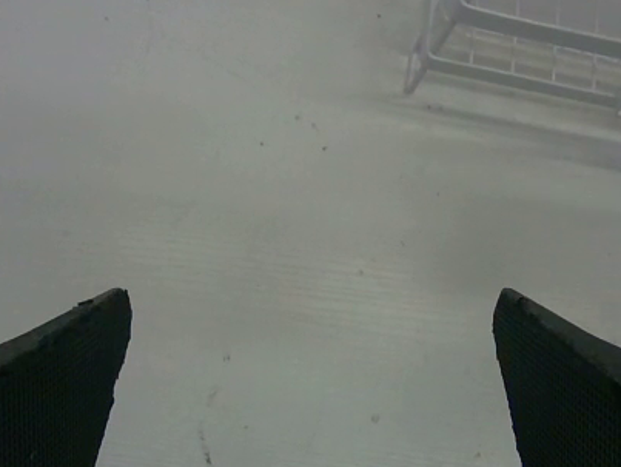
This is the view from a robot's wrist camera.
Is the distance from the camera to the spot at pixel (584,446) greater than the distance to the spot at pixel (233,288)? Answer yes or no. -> no
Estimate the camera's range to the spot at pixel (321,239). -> 36 cm
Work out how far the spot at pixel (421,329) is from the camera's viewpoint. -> 36 cm
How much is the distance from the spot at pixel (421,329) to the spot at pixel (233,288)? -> 11 cm
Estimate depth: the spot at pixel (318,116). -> 38 cm
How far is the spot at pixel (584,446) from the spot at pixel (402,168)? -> 30 cm
